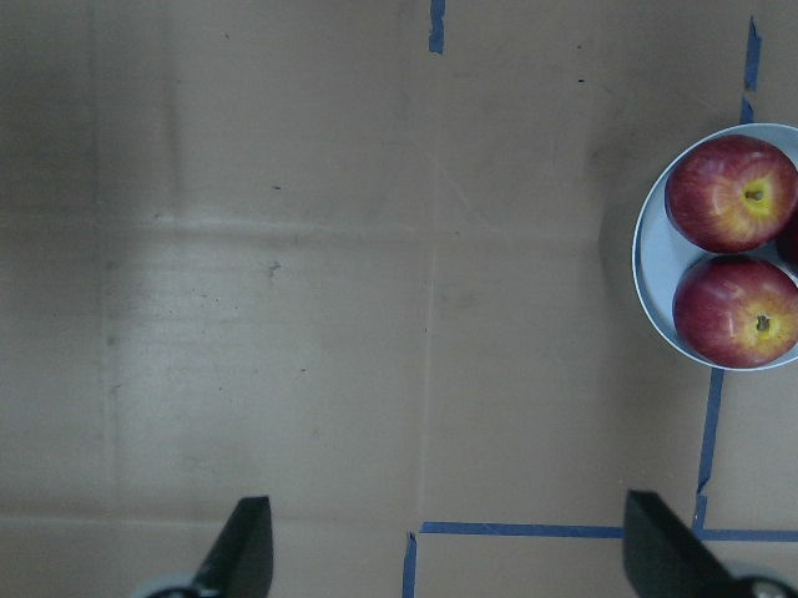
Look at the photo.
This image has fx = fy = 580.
Is the plate near x=663, y=254 at a distance of more than 20 cm from the gripper's fingertips, in a straight line?
1) Yes
2) No
1)
Relative to the gripper, is the apple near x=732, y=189 on the left side?
1) Yes
2) No
2)
If the gripper has to get away from the apple, which way should it move vertically in the image, down or up?
1) up
2) down
2)
